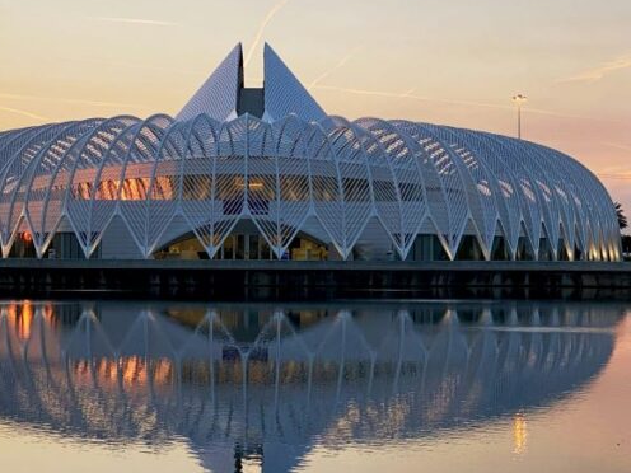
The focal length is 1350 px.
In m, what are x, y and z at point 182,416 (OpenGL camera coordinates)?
(-2.34, -3.17, -23.74)

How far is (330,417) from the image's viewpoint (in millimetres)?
23760

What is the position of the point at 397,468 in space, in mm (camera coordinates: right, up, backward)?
(1136, -3225, -18821)

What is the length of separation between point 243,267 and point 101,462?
60067 mm

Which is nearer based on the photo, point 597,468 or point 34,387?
point 597,468

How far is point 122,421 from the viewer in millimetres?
23001

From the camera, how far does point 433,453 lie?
20.1 meters

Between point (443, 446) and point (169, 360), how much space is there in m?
13.9

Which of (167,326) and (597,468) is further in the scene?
(167,326)

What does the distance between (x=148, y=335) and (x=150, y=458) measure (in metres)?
22.7

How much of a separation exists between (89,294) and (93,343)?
3430 centimetres

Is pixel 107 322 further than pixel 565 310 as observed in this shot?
No

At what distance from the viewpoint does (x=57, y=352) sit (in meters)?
35.3

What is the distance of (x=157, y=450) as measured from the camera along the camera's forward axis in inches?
791

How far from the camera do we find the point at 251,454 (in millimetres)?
19900

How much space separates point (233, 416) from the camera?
2382 centimetres

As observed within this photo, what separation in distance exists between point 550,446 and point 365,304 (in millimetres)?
41392

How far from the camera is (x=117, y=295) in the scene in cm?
7005

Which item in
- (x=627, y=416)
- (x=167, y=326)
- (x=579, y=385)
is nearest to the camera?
(x=627, y=416)

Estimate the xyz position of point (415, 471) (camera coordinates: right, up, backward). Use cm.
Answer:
(137, -323, -1864)

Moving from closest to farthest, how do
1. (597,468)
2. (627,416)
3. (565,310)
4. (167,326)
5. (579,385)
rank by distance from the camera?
(597,468)
(627,416)
(579,385)
(167,326)
(565,310)

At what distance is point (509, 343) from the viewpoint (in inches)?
1563

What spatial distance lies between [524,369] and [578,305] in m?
33.0
